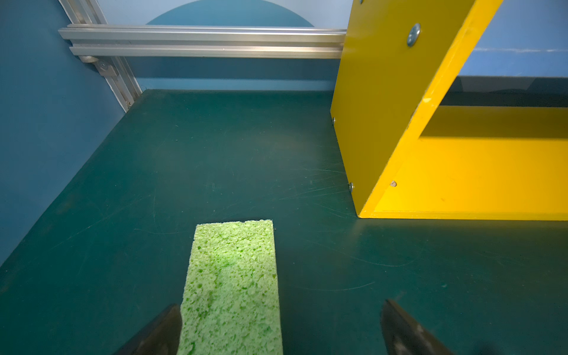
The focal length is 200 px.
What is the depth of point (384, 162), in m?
0.159
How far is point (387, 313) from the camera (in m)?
0.085
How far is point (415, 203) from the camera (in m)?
0.209
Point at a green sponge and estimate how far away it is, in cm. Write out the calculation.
Location: (229, 305)
Edge pixels: (184, 289), (277, 287)
Size in pixels = sqrt((277 - 184)^2 + (289 - 287)^2) = 93 px
Physical size ≈ 7.1 cm
Depth = focal length * physical size / size in pixels = 200 * 7.1 / 93 = 15.3 cm
